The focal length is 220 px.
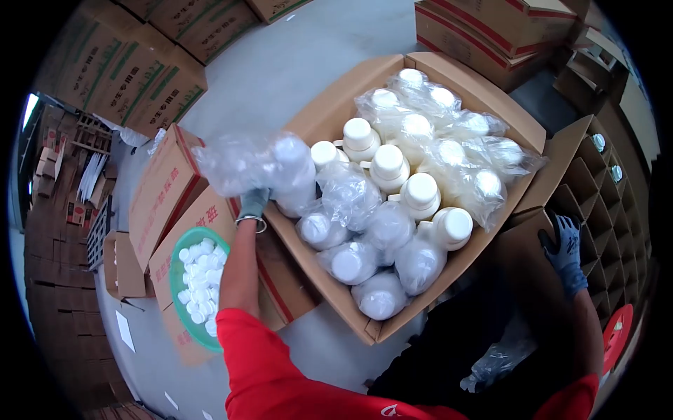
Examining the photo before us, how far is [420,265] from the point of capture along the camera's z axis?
0.43m

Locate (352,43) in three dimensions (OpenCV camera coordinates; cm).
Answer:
(8.6, -97.4, 98.6)

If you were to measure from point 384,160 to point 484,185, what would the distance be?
0.26 meters

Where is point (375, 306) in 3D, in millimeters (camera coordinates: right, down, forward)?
(87, 220, 445)

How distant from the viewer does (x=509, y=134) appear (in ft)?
1.41

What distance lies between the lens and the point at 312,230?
0.55m

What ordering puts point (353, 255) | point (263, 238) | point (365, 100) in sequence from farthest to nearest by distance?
point (263, 238) > point (365, 100) > point (353, 255)

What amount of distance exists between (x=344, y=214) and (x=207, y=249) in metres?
0.41

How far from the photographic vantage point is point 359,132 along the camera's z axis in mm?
572

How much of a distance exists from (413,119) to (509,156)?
27.9cm

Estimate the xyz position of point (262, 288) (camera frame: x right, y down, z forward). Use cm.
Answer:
(-20.5, 21.8, 53.8)

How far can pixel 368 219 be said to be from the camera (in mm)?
545

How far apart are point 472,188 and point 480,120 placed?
204 millimetres

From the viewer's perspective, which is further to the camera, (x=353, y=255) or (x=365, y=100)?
(x=365, y=100)

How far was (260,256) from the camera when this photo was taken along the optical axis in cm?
61.2

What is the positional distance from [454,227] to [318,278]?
0.36m

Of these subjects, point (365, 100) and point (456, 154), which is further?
point (365, 100)

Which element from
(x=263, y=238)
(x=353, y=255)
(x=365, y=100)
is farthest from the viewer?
(x=263, y=238)

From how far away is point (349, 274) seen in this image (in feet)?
1.67

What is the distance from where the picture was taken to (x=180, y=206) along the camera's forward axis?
2.333 ft

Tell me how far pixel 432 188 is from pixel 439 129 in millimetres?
174

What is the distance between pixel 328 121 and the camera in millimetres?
616
